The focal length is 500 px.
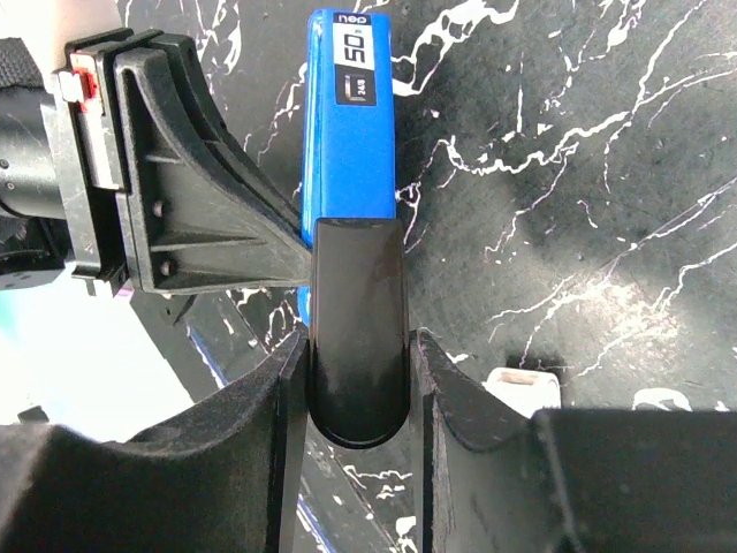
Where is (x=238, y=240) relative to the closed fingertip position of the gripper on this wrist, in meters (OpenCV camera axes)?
(-0.055, -0.035, 0.076)

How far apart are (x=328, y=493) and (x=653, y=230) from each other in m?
0.283

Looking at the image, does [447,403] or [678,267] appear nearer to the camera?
[447,403]

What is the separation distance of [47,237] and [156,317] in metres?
0.125

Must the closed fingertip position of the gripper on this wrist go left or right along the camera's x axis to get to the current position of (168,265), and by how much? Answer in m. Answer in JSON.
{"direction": "left", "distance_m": 0.087}

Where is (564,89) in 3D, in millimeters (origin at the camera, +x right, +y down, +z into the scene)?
(79, -76, 199)

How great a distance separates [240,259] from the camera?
23.4 centimetres

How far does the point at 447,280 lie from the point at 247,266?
99mm

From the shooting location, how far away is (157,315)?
0.443 metres

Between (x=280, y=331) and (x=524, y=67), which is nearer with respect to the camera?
(x=524, y=67)

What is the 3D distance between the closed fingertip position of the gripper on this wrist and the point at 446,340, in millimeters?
124

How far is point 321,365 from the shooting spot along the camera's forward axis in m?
0.128

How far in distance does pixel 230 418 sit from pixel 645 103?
18.5cm

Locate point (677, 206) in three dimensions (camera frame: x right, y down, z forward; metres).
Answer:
(0.118, -0.026, 0.185)

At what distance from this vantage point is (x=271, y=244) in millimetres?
231

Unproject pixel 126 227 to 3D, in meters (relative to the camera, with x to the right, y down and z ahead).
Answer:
(-0.099, -0.020, 0.208)

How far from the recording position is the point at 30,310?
2.097 feet

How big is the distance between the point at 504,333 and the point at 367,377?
0.132 meters

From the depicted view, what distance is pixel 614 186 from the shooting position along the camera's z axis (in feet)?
0.645

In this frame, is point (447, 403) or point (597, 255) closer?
point (447, 403)

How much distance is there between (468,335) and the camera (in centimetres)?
25.5

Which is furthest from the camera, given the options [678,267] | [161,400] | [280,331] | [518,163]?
[161,400]

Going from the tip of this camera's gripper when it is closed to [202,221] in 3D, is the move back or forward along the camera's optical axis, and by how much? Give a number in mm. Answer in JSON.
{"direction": "forward", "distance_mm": 73}

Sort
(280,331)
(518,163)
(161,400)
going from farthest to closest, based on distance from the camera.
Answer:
(161,400) → (280,331) → (518,163)

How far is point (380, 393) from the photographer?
4.99 inches

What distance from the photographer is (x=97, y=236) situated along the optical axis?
20.3cm

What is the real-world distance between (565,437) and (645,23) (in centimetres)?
19.7
